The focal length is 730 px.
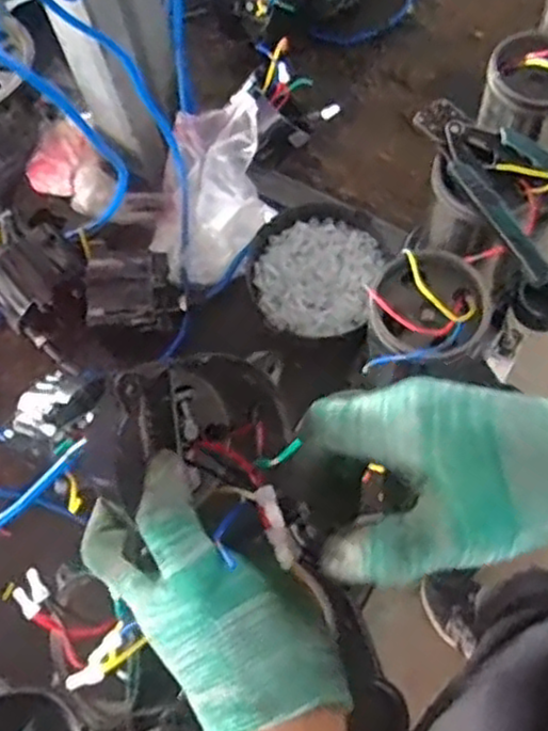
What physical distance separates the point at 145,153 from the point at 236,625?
0.550m

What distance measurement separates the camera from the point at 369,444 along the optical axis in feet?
1.127

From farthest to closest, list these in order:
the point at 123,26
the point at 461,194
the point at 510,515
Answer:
the point at 123,26 > the point at 461,194 > the point at 510,515

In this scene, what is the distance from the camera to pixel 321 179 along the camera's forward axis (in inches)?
31.88

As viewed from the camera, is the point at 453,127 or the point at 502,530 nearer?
the point at 502,530

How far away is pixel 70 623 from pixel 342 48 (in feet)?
2.237

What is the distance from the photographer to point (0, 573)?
2.267ft

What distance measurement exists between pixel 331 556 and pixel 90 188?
522mm

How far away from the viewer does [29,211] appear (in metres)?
0.785

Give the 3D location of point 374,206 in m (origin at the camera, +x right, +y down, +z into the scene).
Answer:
(0.112, -0.176, 0.789)

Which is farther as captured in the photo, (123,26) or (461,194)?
(123,26)

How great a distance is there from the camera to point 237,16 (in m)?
0.842

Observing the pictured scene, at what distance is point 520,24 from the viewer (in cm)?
88.5

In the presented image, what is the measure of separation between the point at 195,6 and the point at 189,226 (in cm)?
31.9

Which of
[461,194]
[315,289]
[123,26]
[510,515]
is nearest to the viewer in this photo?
[510,515]

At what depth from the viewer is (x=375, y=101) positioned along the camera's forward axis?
83.4cm

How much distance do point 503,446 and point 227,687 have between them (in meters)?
0.152

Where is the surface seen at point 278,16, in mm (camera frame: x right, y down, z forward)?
(5, -410, 819)

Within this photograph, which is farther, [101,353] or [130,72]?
[101,353]

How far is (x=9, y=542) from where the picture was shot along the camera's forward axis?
0.702 metres

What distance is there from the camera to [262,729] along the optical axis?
0.313 m

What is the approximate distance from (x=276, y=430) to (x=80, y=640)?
251 millimetres

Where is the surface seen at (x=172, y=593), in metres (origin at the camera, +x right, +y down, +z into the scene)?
(-0.042, 0.095, 0.329)
